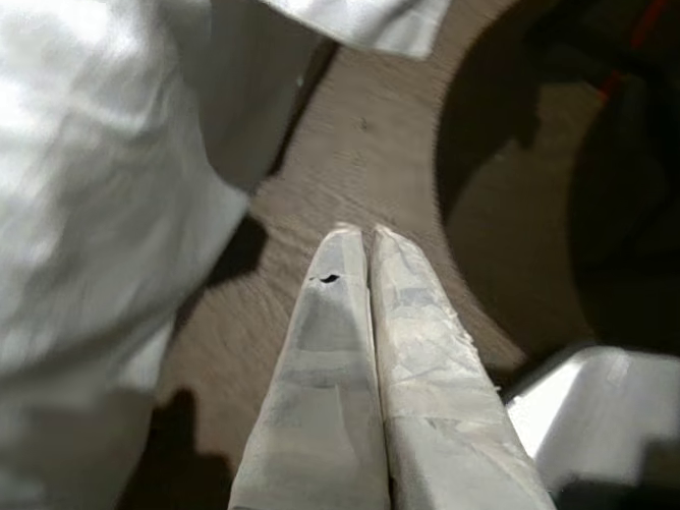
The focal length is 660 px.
The distance between the lens and pixel column 115, row 127 is 7.0 inches.
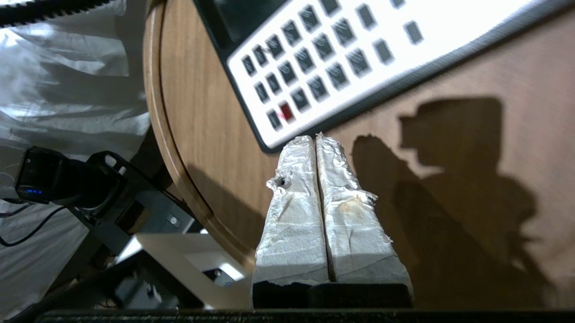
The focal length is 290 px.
The distance between the lens and pixel column 131, row 90 is 23.2 inches.
